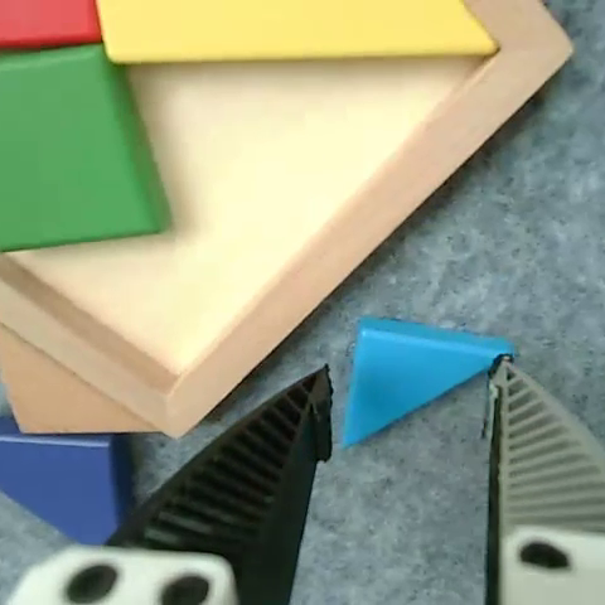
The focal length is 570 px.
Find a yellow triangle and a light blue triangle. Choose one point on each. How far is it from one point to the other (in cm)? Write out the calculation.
Yellow triangle: pixel (288, 24), depth ≈ 9.7 cm
Light blue triangle: pixel (395, 364), depth ≈ 12.7 cm
Gap in the image plane ≈ 6.4 cm
Depth gap = 12.7 − 9.7 = 3.0 cm
Total distance = √(gap in the image plane² + depth gap²) = √(6.4² + 3.0²) = 7.1 cm
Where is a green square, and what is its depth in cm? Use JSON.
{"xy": [54, 145], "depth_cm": 10.7}
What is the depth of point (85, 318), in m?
0.129
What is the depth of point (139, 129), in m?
0.111
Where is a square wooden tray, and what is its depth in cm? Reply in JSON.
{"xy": [377, 208], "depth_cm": 11.3}
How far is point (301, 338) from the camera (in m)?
0.136
